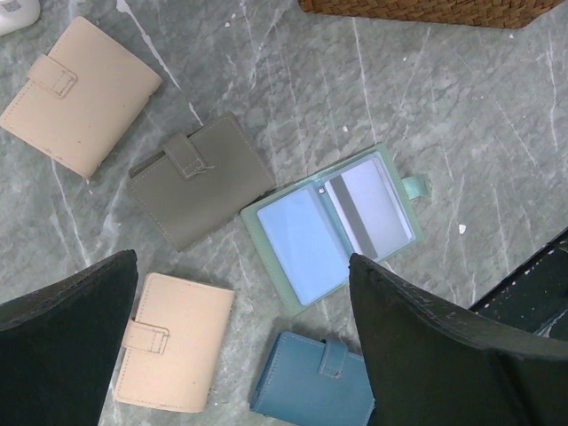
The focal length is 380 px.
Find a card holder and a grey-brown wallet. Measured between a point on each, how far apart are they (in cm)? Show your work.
Card holder: at (173, 337), depth ~ 30.7 cm
Grey-brown wallet: at (204, 177), depth ~ 31.6 cm
Gap across the image ~ 13.2 cm
Depth gap = 31.6 - 30.7 = 0.9 cm
Distance = sqrt(gap across the image**2 + depth gap**2) = sqrt(13.2**2 + 0.9**2) = 13.2 cm
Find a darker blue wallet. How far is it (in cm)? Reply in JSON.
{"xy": [311, 392], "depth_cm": 33.3}
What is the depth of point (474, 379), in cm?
6.3
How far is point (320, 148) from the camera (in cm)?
36.2
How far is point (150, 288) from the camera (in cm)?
30.2
